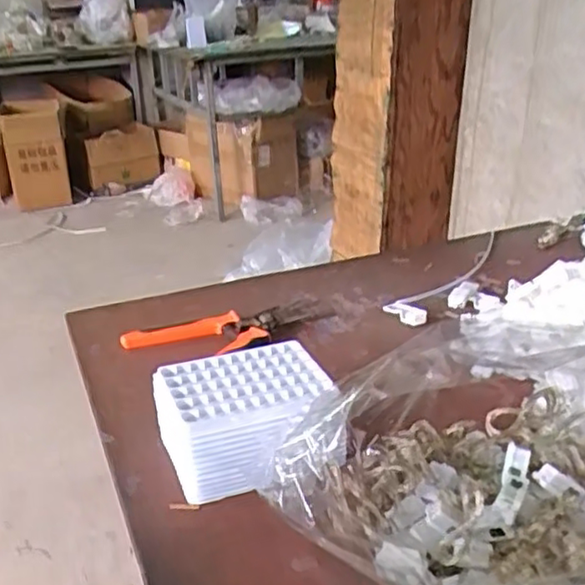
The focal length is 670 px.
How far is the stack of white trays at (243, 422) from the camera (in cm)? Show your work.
Endpoints: (158, 422), (333, 385)
True size ≈ 14.2 cm
Size in the image = √((333 − 158)² + (422 − 385)²) = 179 px
Distance from the camera = focal length × true size / size in the image = 670 × 14.2 / 179 = 53.2 cm
